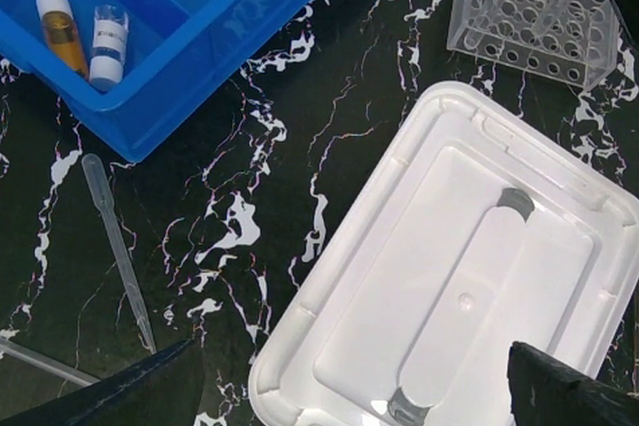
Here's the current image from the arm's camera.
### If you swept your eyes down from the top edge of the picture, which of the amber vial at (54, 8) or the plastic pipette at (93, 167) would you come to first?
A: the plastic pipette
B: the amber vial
B

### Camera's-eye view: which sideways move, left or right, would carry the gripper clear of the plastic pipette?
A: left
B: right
B

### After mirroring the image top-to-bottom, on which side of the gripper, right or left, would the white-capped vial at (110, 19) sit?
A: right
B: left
B

